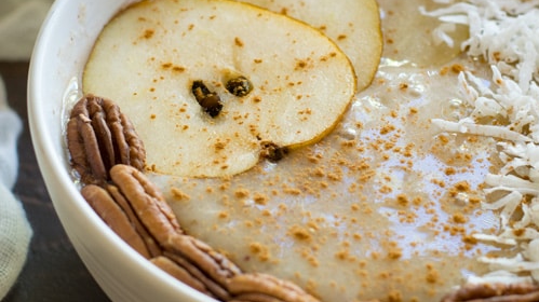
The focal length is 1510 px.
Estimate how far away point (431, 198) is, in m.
0.348
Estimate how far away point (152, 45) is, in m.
0.382
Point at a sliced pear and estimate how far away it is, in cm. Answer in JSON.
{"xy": [217, 82], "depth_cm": 37.5}
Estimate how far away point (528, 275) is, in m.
0.332
